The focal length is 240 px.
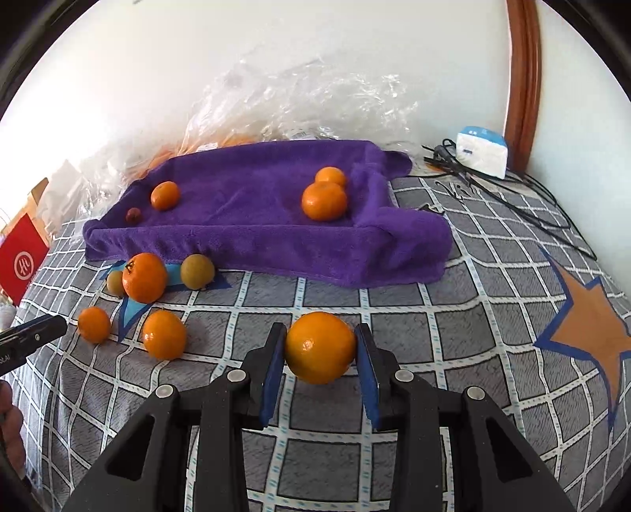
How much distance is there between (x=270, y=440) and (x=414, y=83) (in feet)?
1.803

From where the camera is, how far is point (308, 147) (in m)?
0.299

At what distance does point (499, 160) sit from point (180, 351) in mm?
449

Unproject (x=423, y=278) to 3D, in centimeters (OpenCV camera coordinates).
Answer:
(7.3, 0.7, 16.1)

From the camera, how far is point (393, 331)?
0.451ft

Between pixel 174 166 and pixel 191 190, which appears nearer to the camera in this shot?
pixel 191 190

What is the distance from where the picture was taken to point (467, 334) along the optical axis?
5.02 inches

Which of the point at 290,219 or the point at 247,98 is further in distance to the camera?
the point at 247,98

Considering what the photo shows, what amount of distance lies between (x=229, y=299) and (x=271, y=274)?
3.7cm

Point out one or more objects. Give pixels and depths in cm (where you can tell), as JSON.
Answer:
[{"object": "purple towel", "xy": [268, 221]}, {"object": "red box", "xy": [20, 260]}, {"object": "small red fruit", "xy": [133, 215], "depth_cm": 23.9}]

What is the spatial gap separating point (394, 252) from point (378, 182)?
81mm

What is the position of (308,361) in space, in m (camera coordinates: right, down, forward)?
(-0.005, 0.039, 0.098)

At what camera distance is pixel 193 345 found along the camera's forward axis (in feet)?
0.459

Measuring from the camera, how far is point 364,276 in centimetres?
15.8

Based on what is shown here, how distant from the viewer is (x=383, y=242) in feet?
0.490

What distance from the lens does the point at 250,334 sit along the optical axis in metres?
0.144

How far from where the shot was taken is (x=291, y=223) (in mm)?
212

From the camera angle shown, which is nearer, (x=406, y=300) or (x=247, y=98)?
(x=406, y=300)
